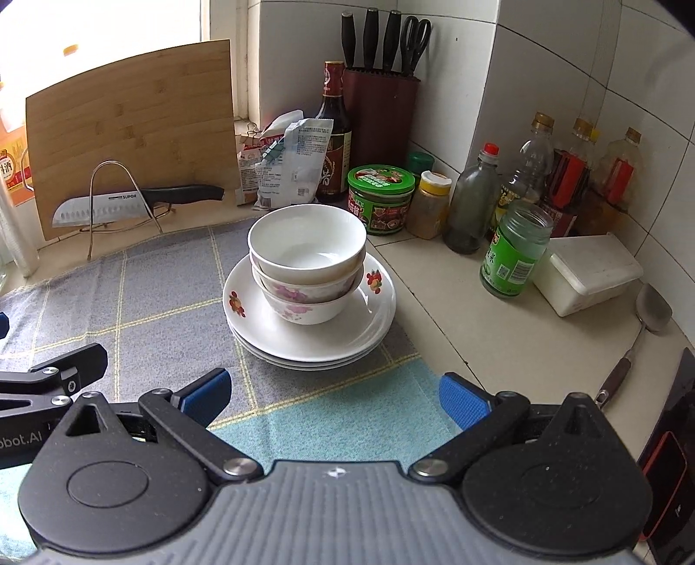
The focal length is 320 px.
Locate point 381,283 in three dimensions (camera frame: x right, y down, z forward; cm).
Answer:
(4.8, -1.7, 35.6)

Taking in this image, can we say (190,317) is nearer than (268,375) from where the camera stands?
No

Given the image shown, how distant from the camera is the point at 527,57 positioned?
300 mm

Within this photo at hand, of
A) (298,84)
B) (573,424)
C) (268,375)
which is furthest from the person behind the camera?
(298,84)

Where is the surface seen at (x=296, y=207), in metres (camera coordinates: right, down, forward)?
(-0.042, -0.092, 0.316)

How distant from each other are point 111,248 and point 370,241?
0.418 meters

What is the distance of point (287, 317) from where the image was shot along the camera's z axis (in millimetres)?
308

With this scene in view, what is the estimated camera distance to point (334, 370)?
12.59 inches

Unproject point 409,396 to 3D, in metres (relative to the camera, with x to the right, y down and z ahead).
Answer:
(0.071, 0.096, 0.302)

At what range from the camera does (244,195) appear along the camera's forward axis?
1.687 ft

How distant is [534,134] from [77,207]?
0.696m

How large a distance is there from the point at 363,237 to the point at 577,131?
0.432 meters

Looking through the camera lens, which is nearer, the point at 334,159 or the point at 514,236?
the point at 514,236

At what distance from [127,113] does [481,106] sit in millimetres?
509

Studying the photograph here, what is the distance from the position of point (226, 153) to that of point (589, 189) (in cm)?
65.0

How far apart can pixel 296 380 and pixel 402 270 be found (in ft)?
0.712

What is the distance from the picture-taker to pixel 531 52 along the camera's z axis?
0.294 metres

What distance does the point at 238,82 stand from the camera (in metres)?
0.506

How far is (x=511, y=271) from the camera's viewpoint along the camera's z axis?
14.71 inches

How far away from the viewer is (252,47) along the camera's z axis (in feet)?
1.397

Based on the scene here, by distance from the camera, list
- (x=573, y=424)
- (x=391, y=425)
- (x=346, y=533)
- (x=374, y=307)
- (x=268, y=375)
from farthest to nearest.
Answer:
1. (x=374, y=307)
2. (x=268, y=375)
3. (x=391, y=425)
4. (x=573, y=424)
5. (x=346, y=533)

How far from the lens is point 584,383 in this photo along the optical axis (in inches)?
12.41
